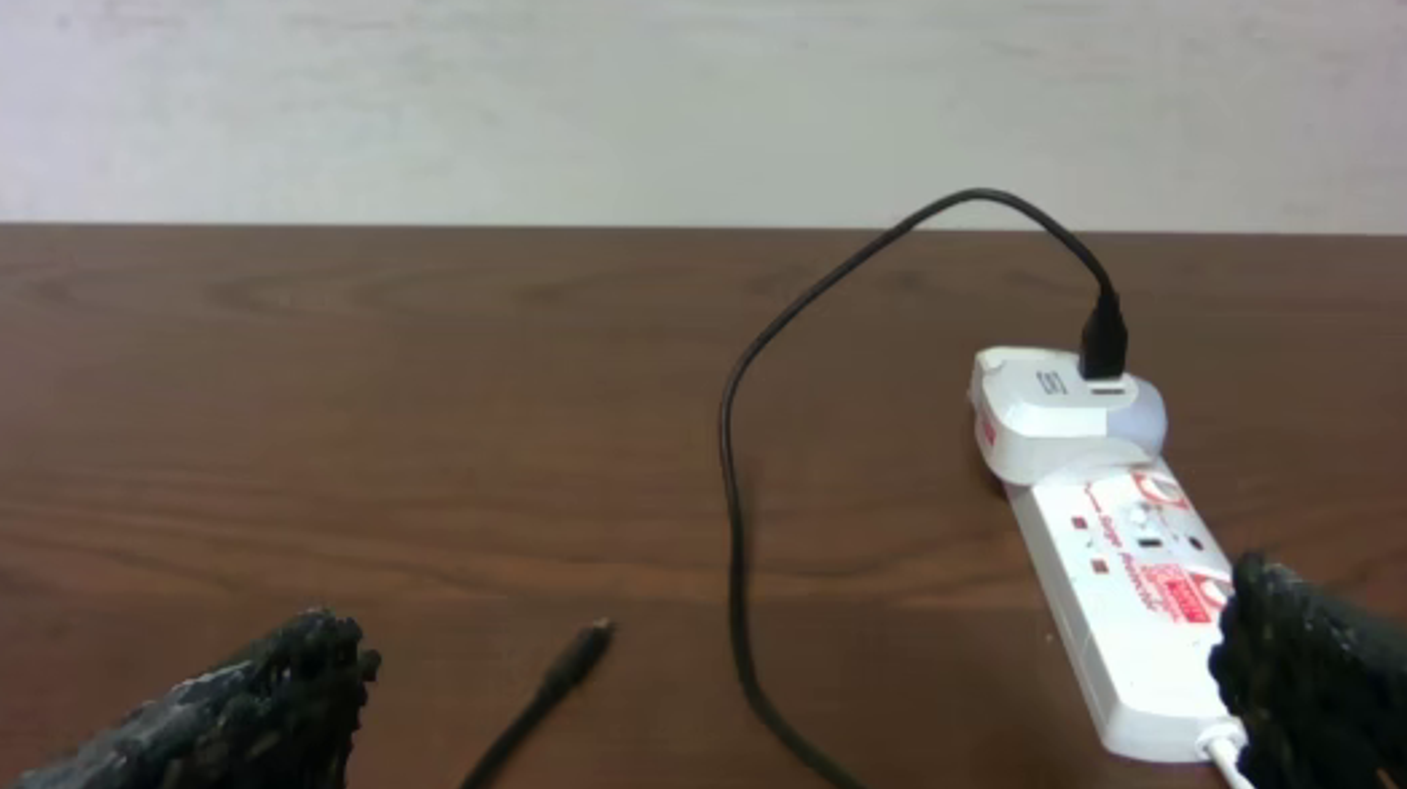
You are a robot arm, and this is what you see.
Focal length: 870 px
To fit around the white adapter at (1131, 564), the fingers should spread 60 mm.
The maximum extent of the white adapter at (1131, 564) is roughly 151 mm.
